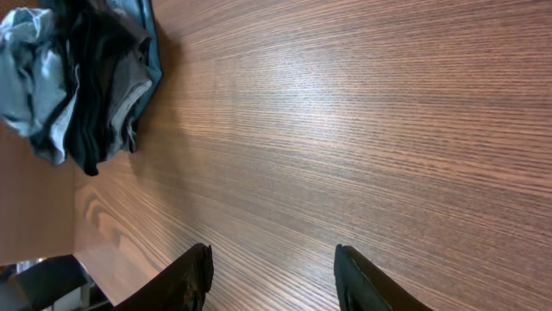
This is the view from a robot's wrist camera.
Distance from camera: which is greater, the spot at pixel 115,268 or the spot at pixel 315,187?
The spot at pixel 115,268.
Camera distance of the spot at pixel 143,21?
45.9cm.
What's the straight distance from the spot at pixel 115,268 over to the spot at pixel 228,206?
42.0cm.
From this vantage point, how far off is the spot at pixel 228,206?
35.1cm.
